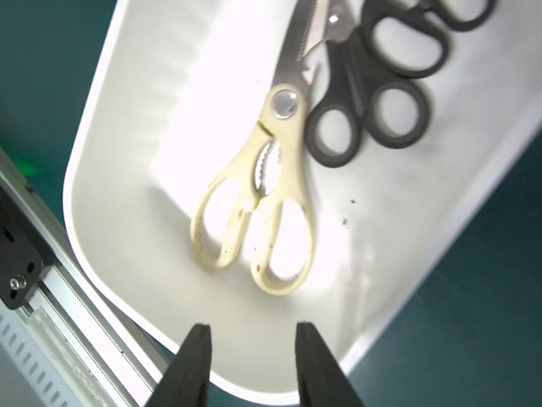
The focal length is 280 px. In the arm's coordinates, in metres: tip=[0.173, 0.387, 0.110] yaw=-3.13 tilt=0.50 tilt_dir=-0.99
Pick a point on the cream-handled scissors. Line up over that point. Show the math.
Cream-handled scissors: at (284, 105)
Where the gripper would land: (285, 265)
Offset right in the picture ~ -0.001 m
Offset up in the picture ~ 0.096 m
Picture right, in the arm's axes = (cos(yaw), sin(yaw)) = (cos(-3.13), sin(-3.13)) = (-1.000, -0.012)
Picture up, in the arm's axes = (-sin(yaw), cos(yaw)) = (0.012, -1.000)
Move = offset right * picture right + offset up * picture up = -0.001 * (-1.000, -0.012) + 0.096 * (0.012, -1.000) = (0.002, -0.096) m
Goal = tip + move = (0.173, 0.387) + (0.002, -0.096) = (0.175, 0.291) m
Distance to move = sqrt(0.002**2 + (-0.096)**2) = 0.096 m
Lined up already (within 0.02 m)? 0.096 >= 0.02, so no
